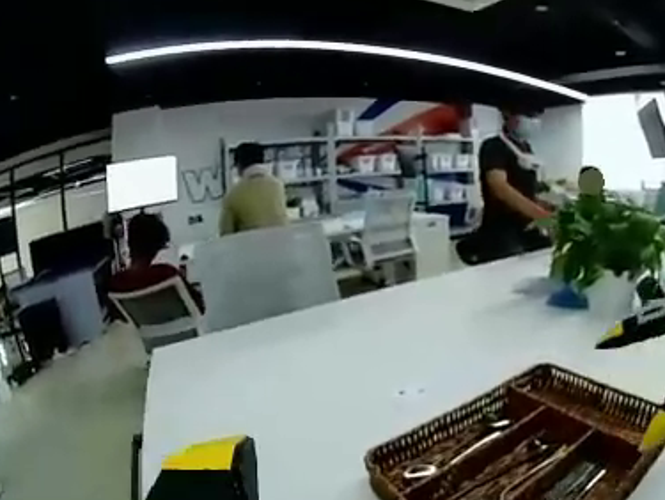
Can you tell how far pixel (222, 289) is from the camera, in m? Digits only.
1.153
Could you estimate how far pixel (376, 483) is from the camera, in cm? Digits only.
37.0
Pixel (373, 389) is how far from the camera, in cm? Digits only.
63.7
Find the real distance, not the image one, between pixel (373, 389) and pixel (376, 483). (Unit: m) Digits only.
0.269
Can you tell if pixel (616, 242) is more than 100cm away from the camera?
no
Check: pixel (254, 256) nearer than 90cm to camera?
no
